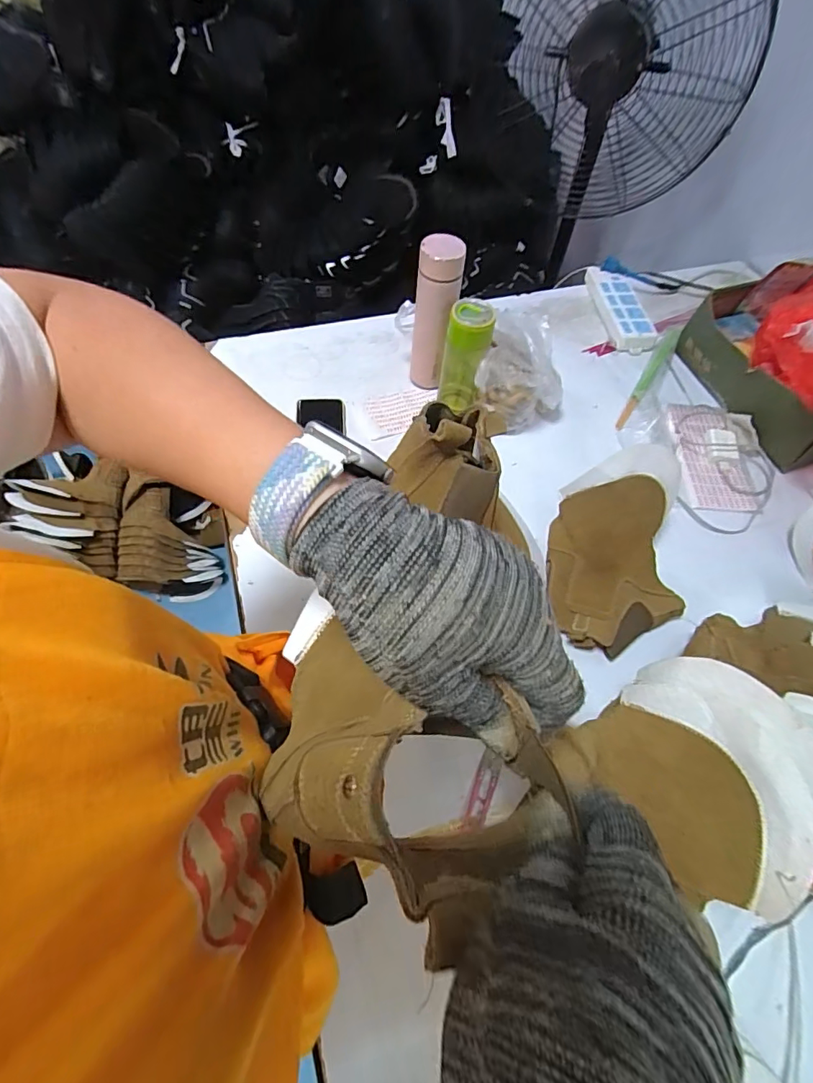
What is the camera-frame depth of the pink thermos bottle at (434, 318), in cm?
76.7
